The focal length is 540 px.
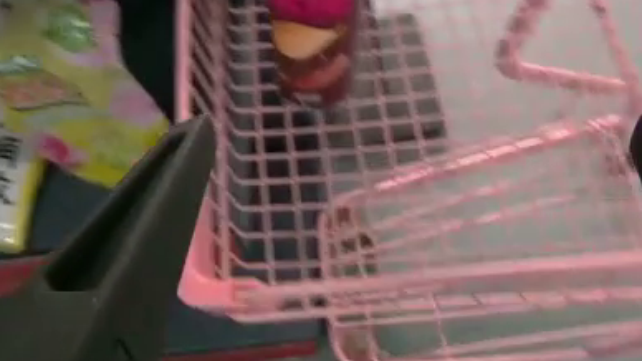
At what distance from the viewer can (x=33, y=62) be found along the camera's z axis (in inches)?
16.71

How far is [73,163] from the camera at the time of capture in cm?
52.2

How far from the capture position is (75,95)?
1.465ft

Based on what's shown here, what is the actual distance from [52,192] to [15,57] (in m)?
0.176

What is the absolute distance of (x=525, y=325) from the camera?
0.860 metres

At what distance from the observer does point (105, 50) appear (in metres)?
0.410

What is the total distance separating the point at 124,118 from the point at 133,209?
40.2 cm

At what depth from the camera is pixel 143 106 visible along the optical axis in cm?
47.1

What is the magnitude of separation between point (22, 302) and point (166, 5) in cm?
61.0

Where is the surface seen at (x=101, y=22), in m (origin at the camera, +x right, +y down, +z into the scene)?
(-0.156, -0.114, 0.404)

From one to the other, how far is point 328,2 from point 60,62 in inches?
8.15

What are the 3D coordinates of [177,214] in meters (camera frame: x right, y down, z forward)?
(-0.026, 0.006, 0.106)

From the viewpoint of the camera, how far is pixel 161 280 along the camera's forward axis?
0.324 feet

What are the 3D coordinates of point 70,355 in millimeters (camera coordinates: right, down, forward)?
(-31, 21, 72)

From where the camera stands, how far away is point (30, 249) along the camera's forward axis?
1.812 ft

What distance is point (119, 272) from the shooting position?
0.278ft
